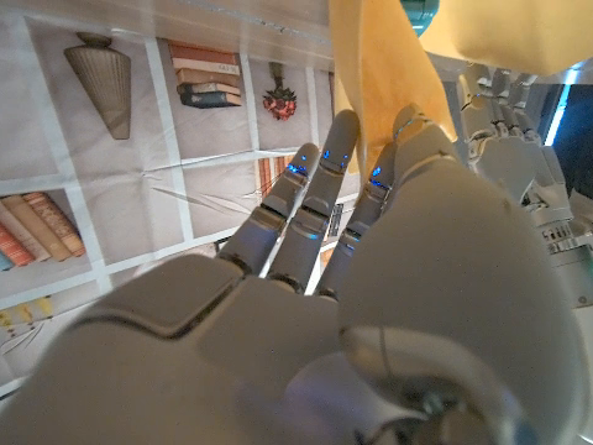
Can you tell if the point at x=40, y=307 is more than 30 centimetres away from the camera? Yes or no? yes
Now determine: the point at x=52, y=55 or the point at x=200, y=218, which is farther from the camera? point at x=200, y=218
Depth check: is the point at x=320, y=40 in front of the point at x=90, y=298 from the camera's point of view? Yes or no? yes
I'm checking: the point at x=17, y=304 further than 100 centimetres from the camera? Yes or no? no
